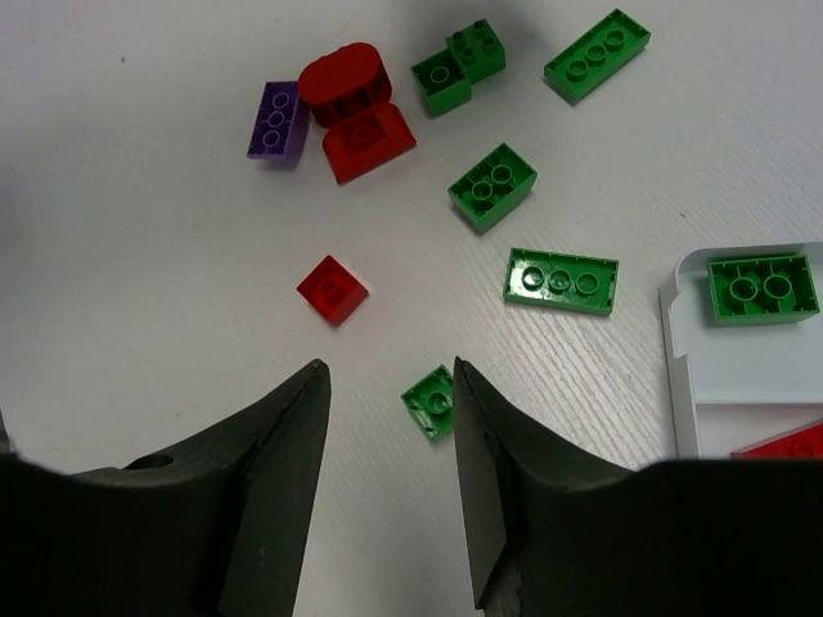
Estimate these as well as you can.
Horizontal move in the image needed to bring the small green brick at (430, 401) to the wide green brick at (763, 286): right.
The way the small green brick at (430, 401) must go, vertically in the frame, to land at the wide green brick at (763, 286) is up.
